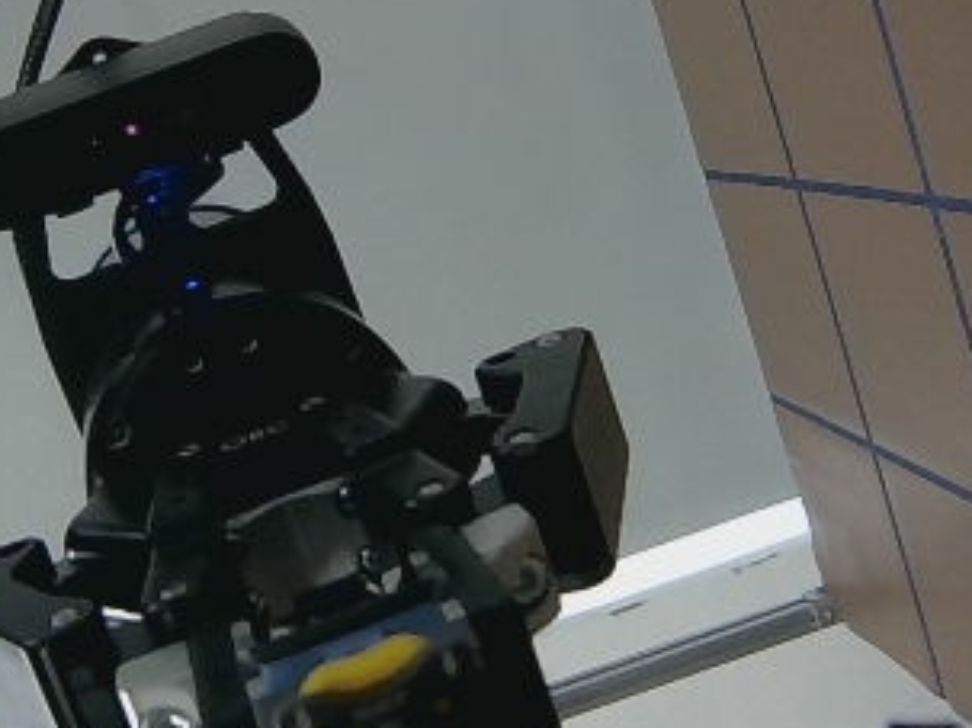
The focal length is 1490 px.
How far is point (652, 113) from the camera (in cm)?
248.0
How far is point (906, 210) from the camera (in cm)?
106.5
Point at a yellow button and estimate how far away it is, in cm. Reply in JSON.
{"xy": [367, 671], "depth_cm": 18.1}
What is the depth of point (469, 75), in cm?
246.7
